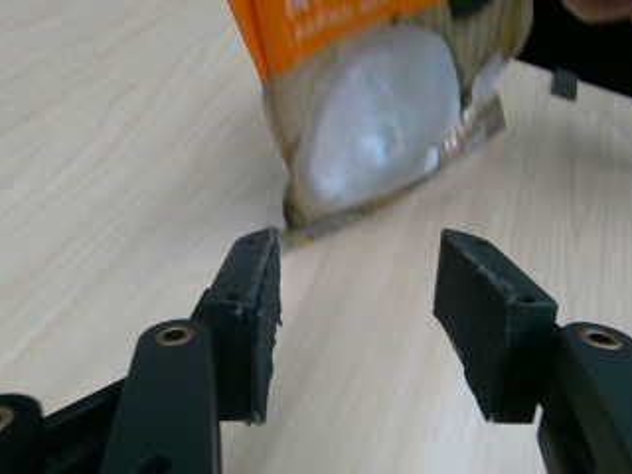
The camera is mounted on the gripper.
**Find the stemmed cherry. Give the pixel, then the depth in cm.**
Not in view

